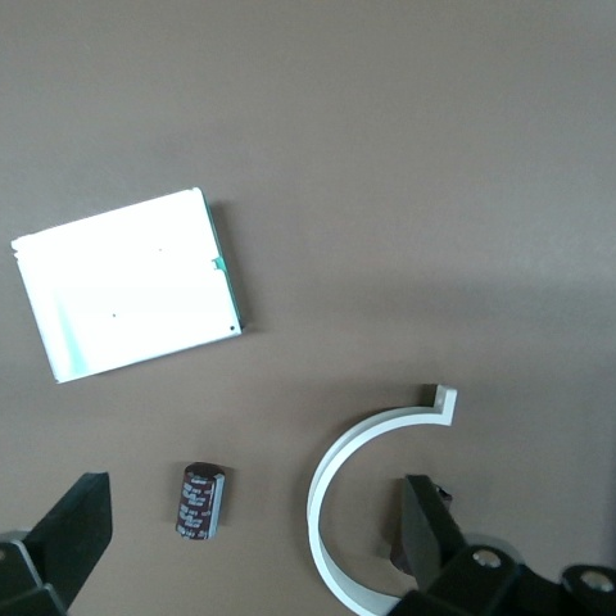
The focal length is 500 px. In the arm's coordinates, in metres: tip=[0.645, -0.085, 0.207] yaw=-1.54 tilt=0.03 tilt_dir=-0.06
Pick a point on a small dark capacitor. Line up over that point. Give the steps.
Small dark capacitor: at (199, 501)
Where the gripper would land: (273, 381)
Offset right in the picture ≈ -0.055 m
Offset up in the picture ≈ -0.080 m
Picture right, in the arm's axes = (cos(yaw), sin(yaw)) = (cos(-1.54), sin(-1.54)) = (0.031, -1.000)
Picture up, in the arm's axes = (-sin(yaw), cos(yaw)) = (1.000, 0.031)
Move = offset right × picture right + offset up × picture up = -0.055 × (0.031, -1.000) + (-0.080) × (1.000, 0.031) = (-0.082, 0.053) m
New position = tip + move = (0.645, -0.085) + (-0.082, 0.053) = (0.563, -0.032) m
Distance to move = √((-0.082)² + 0.053²) = 0.098 m
Lined up to begin with (within 0.02 m)? 0.098 ≥ 0.02, so no
